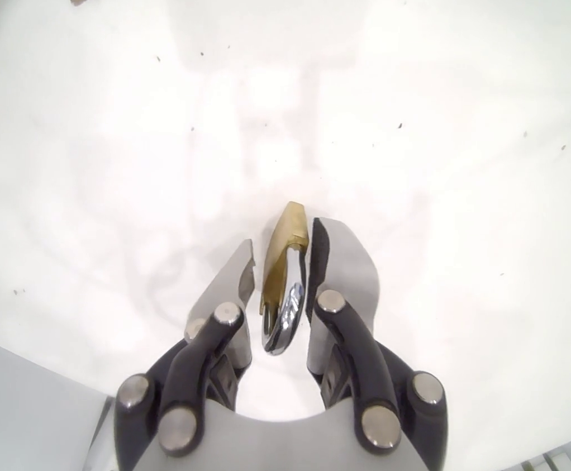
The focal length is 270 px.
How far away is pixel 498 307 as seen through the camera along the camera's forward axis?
16.5cm

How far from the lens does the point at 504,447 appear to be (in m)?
0.274

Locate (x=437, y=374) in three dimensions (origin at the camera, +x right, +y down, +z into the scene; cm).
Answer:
(11.9, 10.9, 20.0)

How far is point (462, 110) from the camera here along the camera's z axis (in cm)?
11.1

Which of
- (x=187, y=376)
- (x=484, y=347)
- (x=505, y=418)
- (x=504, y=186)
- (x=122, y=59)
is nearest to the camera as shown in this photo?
(x=187, y=376)

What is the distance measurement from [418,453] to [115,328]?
189mm

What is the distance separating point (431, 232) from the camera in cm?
13.9

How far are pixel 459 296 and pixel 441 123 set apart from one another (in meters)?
0.107

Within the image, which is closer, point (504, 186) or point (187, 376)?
point (187, 376)

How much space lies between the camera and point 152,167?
123 millimetres

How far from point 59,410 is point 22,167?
29.0cm

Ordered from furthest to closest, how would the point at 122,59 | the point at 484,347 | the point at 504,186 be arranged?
the point at 484,347, the point at 504,186, the point at 122,59

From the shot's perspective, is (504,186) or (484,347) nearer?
(504,186)

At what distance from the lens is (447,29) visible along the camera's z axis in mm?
97

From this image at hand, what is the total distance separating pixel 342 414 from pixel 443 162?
0.371ft

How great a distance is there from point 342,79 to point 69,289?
0.617ft

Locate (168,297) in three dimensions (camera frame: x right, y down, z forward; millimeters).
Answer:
(-72, 38, 162)

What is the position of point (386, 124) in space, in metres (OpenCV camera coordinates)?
(0.042, -0.046, 0.114)

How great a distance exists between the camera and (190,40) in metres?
0.099

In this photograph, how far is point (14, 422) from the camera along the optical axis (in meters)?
0.234

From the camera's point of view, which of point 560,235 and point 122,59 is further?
point 560,235

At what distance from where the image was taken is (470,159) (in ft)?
0.394

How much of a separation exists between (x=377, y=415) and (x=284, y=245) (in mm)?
61
